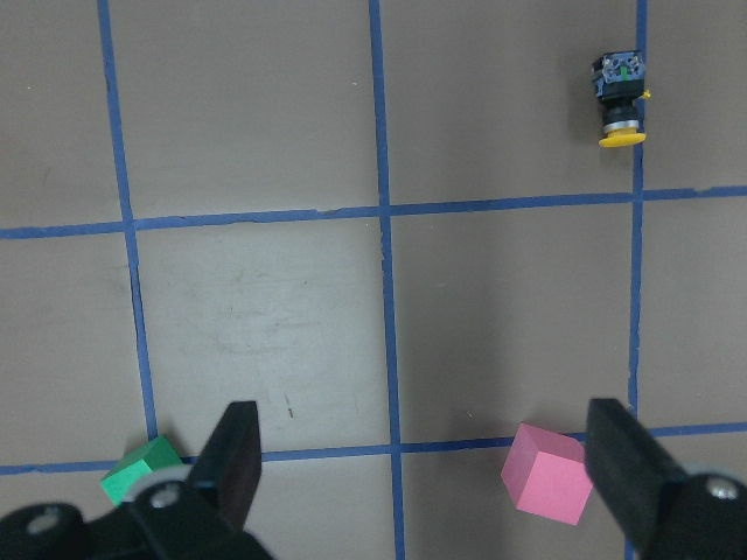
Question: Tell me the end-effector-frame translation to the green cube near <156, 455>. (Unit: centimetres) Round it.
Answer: Left 23cm, down 20cm, forward 31cm

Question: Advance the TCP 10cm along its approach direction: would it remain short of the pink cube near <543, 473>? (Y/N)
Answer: Y

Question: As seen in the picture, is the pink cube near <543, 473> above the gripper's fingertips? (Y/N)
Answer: N

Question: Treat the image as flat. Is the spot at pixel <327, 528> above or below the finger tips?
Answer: Below

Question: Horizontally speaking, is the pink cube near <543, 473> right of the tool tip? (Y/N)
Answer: Y

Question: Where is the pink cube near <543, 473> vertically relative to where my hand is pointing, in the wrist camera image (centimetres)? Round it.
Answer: Down 20cm

